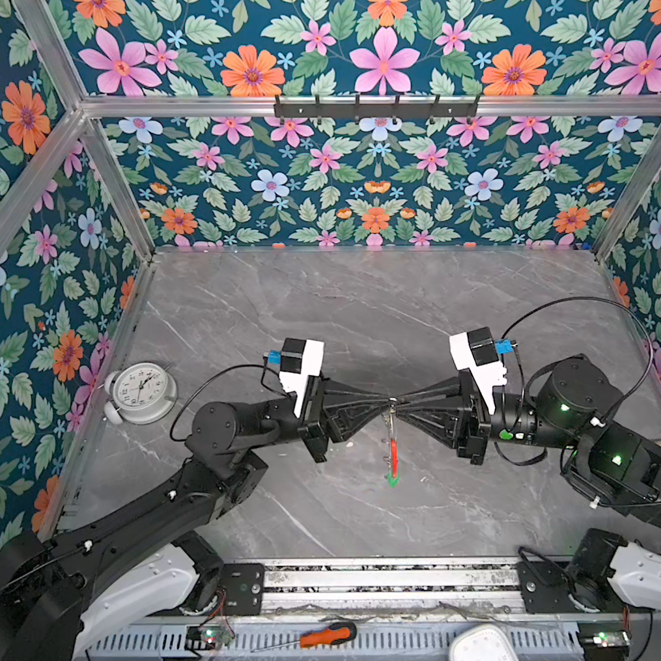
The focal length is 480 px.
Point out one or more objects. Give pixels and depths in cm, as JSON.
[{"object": "aluminium front rail", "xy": [454, 590], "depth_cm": 76.3}, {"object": "white alarm clock", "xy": [137, 393], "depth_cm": 92.7}]
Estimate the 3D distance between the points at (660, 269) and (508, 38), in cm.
59.8
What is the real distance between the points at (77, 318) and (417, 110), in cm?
81.7
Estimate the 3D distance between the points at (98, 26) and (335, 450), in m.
0.880
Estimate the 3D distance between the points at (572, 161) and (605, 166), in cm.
8.4
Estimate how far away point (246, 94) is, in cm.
94.3
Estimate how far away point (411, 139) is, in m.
1.035
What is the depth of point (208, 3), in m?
0.812
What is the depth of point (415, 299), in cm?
112.6
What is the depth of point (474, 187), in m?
1.129
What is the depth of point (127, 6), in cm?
81.7
